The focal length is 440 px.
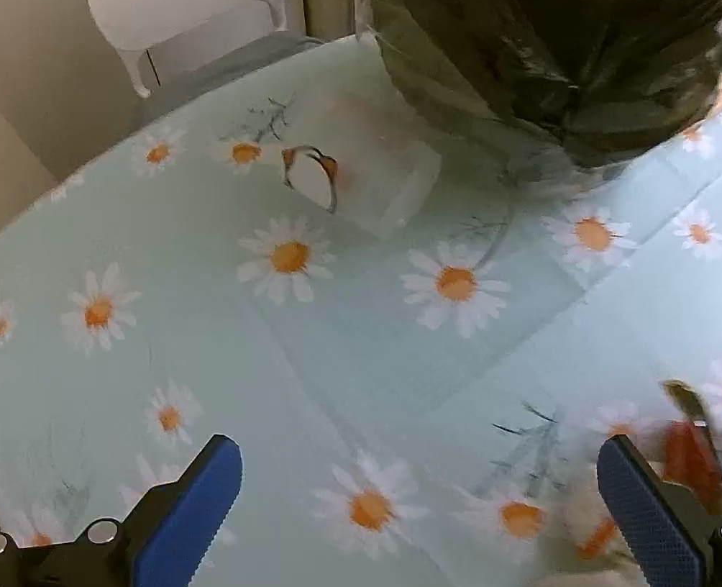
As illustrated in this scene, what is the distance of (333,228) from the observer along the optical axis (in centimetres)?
27.0

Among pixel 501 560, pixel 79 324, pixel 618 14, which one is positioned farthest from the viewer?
pixel 79 324

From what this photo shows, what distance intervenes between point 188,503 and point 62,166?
1.432 meters

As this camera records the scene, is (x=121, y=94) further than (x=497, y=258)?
Yes

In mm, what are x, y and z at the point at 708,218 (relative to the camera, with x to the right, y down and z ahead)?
(276, -66, 273)

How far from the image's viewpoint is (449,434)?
21.3 cm

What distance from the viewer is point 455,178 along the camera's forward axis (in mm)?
286

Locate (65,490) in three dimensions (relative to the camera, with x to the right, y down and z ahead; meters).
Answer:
(-0.181, 0.112, 0.201)

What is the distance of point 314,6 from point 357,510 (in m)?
1.415

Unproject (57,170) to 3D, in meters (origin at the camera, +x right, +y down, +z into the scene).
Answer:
(-0.958, -0.386, 1.105)

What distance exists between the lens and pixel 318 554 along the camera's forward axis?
0.189 meters

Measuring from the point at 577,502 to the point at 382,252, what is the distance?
0.571 feet

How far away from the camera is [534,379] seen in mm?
224

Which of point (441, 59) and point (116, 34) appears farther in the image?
point (116, 34)

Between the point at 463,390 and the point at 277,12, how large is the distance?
953 mm

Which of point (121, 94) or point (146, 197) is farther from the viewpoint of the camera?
point (121, 94)

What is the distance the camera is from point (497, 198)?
278 mm

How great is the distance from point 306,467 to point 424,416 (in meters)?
0.066

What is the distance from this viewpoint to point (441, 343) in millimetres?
235

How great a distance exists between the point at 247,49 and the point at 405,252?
79.9cm

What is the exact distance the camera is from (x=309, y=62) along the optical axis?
1.155ft

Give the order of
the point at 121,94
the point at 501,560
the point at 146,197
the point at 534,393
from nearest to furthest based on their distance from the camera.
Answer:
1. the point at 501,560
2. the point at 534,393
3. the point at 146,197
4. the point at 121,94

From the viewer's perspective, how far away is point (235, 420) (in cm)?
22.0
